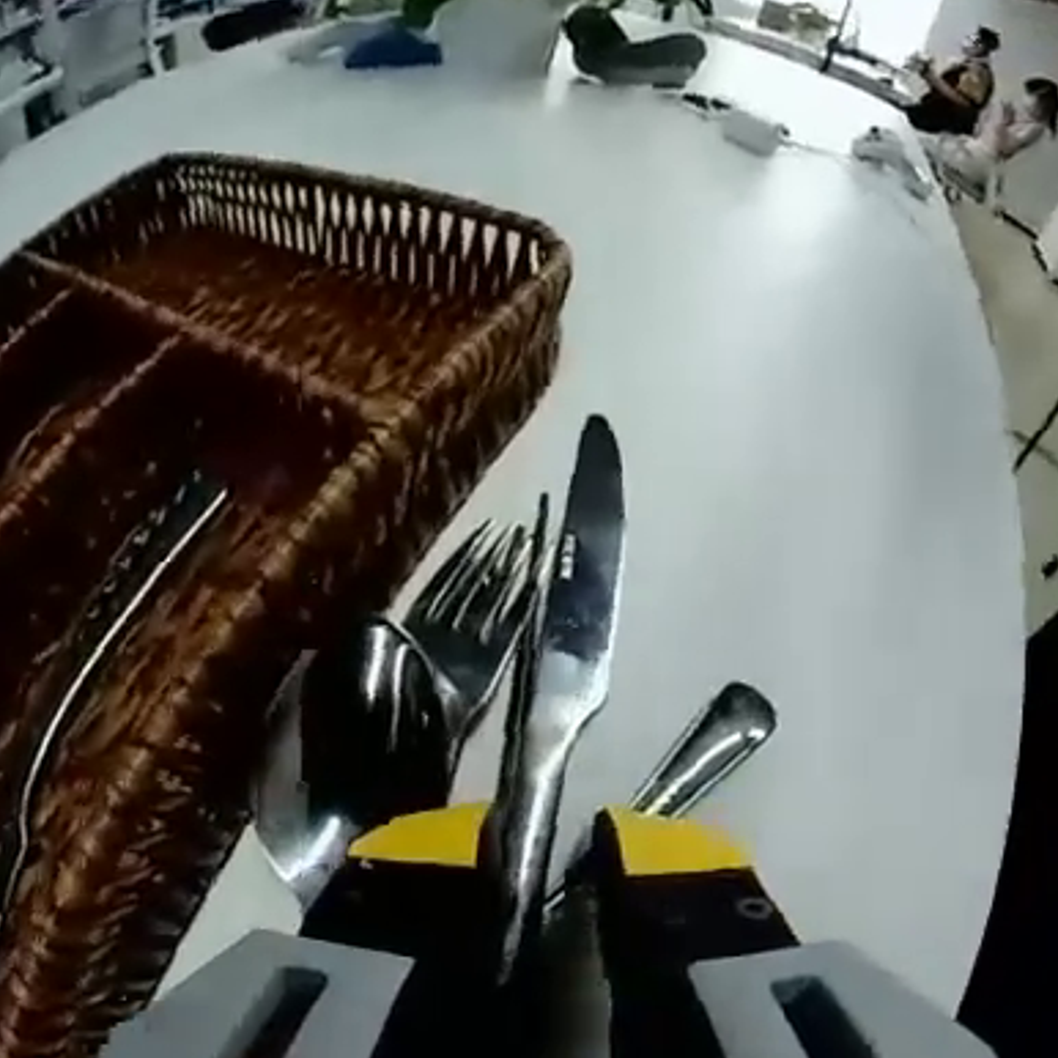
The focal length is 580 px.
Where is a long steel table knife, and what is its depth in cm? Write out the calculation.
Position in the image: (560, 681)
Edges: (513, 692), (596, 710)
Apparent span = sqrt((596 - 513)**2 + (710 - 692)**2) = 85 px
True span ~ 2.2 cm
Distance = focal length * true span / apparent span = 580 * 2.2 / 85 = 15.0 cm
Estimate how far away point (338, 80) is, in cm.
42.6
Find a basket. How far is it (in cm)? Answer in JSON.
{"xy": [322, 338], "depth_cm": 20.1}
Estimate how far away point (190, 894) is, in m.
0.10
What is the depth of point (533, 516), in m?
0.18
